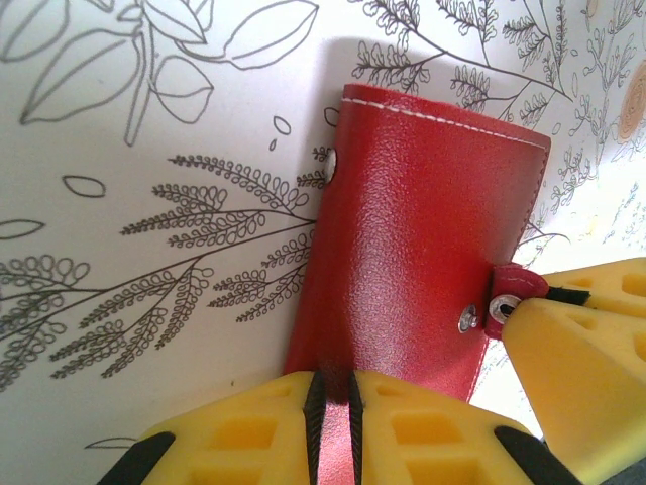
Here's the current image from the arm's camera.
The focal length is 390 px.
<question>Checking: how far is the surface at (583,428) from the surface at (52,430)? Roughly is fine.</question>
<answer>~10 centimeters</answer>
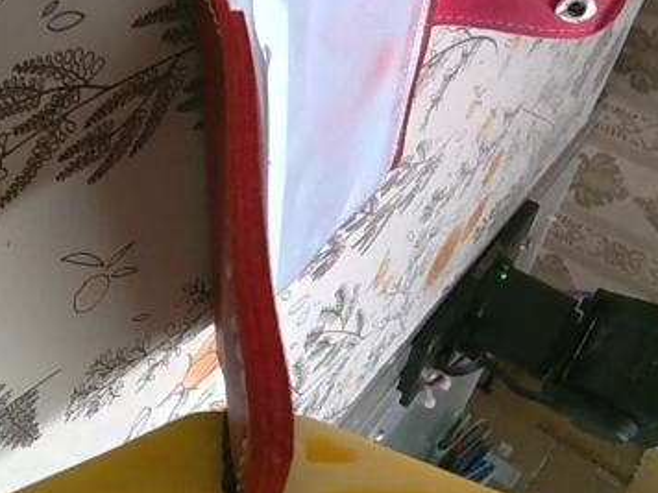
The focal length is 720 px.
<question>Checking: how far is the surface at (453,423) from the surface at (466,119)? Roughly is fine.</question>
<answer>~68 centimeters</answer>
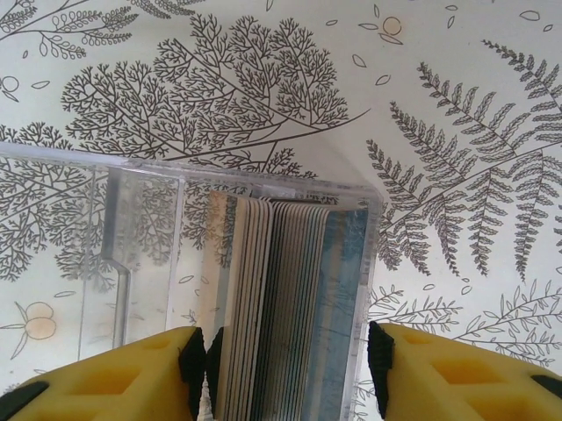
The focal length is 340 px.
<question>Checking: how far is the surface at (214,168) from the surface at (273,126)? Roughly is fine.</question>
<answer>~3 centimeters</answer>
